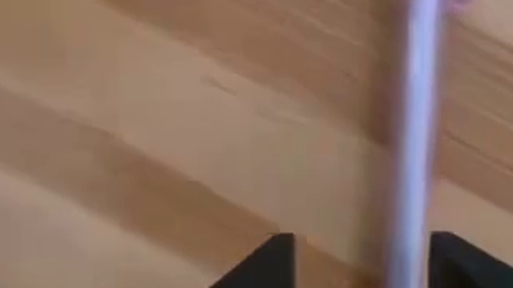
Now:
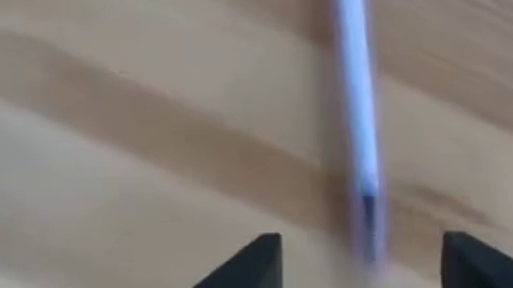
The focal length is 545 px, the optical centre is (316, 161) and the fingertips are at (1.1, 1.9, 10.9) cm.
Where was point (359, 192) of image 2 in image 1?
out of view
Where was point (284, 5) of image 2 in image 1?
[343, 99]
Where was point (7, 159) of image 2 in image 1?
[24, 245]
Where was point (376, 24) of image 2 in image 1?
[441, 123]
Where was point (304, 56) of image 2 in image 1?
[357, 153]
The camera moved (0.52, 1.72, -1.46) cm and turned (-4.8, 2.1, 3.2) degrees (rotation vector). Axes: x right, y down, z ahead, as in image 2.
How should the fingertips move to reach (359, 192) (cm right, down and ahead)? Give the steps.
Match in image 1: out of view, so can't triangulate
Depth by eye ≈ 14.7 cm
Right of the camera = (x - centre x) × depth / focal length = (359 - 316) × 14.7 / 545 = 1.2 cm
Down from the camera = (y - centre y) × depth / focal length = (192 - 161) × 14.7 / 545 = 0.8 cm
Offset = (right, down, depth) - fingertips = (1.2, 0.8, 14.7) - (1.1, 1.9, 10.9) = (0.1, -1.1, 3.8) cm
Is that point where the fingertips would close? no
